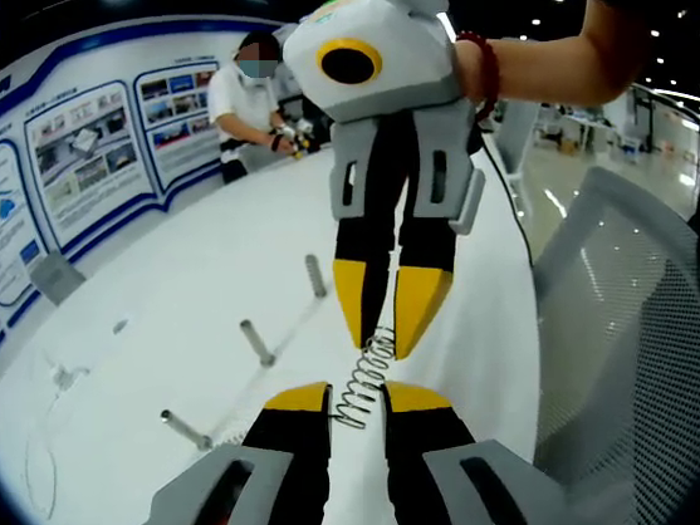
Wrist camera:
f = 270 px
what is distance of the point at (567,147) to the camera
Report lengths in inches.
105.9 inches
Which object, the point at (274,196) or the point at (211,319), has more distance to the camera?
The point at (274,196)
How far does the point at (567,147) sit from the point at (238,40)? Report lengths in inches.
181.8 inches
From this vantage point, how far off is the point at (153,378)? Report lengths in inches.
9.7 inches
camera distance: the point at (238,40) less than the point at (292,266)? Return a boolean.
False
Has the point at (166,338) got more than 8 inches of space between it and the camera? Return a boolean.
True
